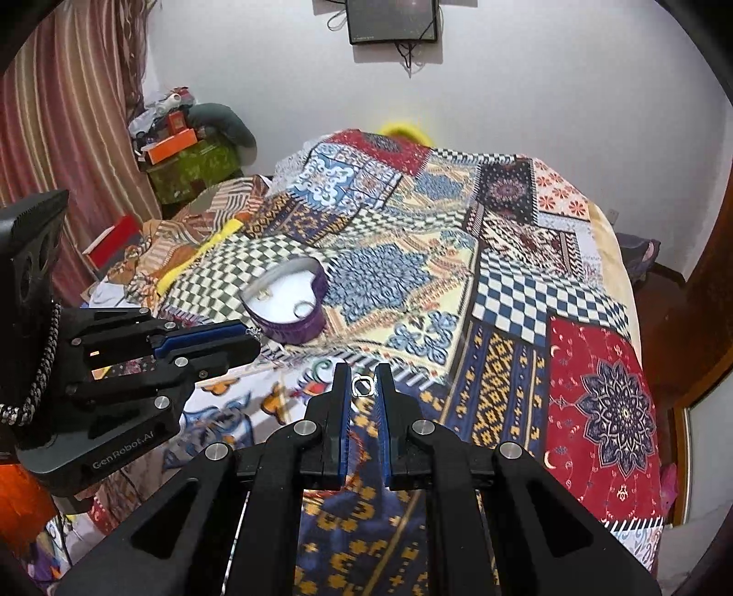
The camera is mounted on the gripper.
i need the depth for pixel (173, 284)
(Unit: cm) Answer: 40.2 centimeters.
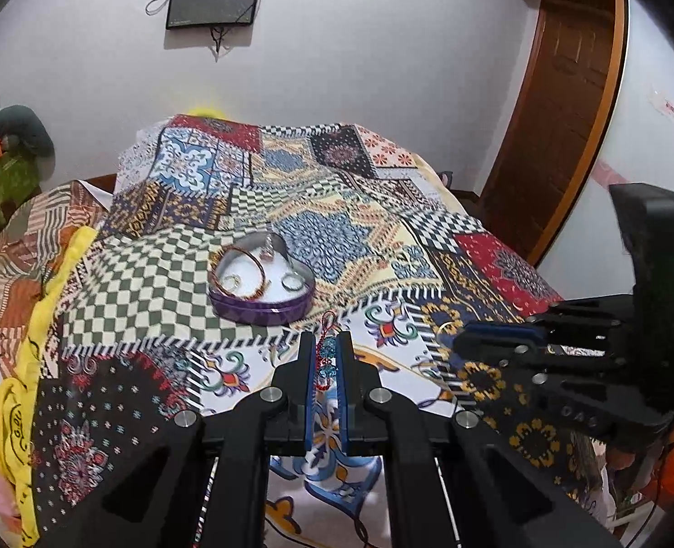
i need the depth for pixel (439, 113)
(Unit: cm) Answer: 152.3 centimeters.
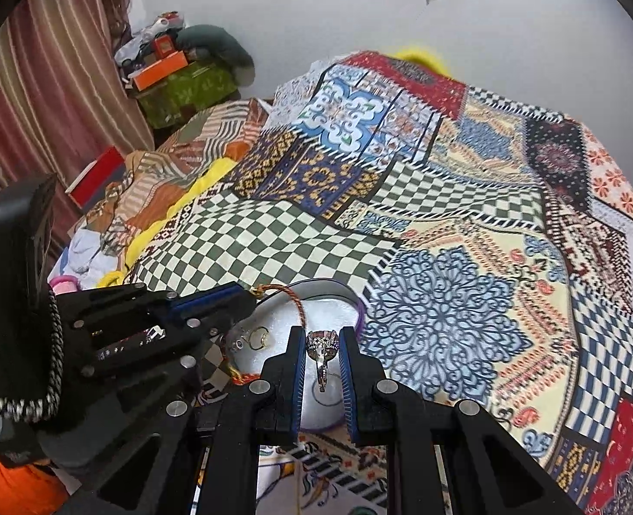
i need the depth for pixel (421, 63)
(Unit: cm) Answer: 88.5 centimeters.
